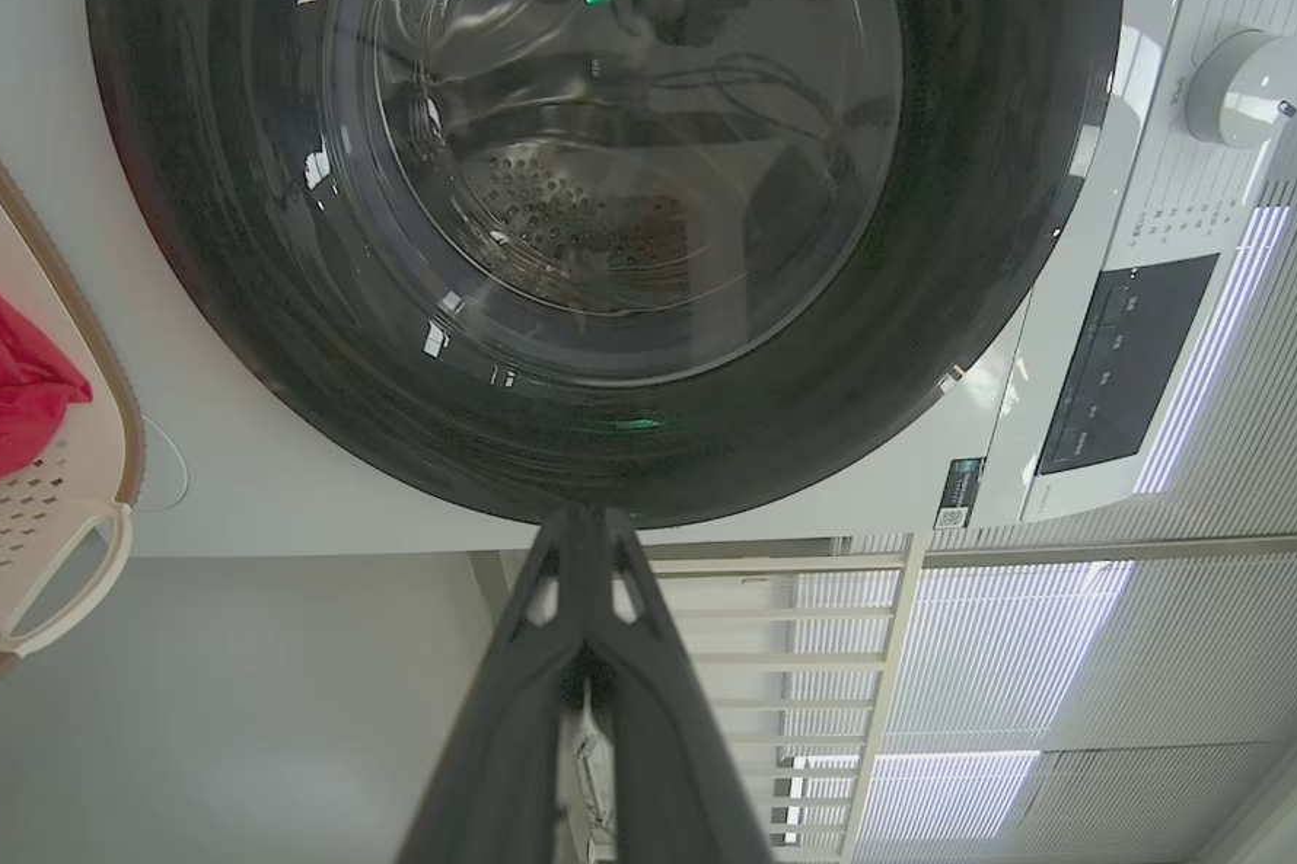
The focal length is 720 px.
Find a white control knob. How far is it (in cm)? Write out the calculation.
Pixel: (1256, 69)
Opposite edges: (1233, 147), (1261, 31)
Span in pixels = √((1261 - 1233)² + (147 - 31)²) = 119 px
Physical span ≈ 5.7 cm
Distance from the camera = focal length × physical span / span in pixels = 720 × 5.7 / 119 = 34.5 cm
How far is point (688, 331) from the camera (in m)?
0.436
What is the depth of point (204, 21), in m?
0.324
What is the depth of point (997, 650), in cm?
191.4
